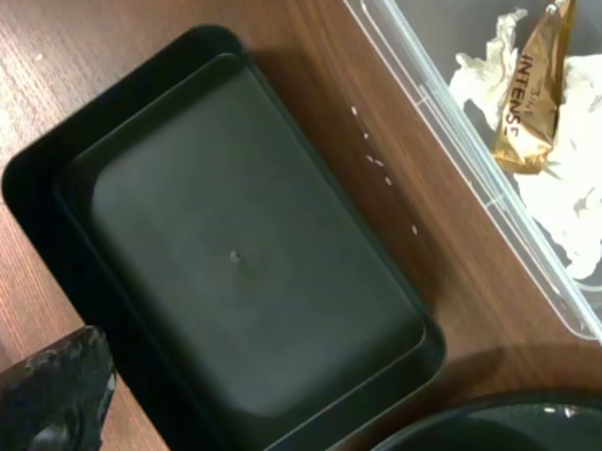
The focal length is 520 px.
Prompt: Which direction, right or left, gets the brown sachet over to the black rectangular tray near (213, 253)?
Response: left

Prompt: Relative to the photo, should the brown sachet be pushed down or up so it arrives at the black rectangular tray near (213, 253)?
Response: down

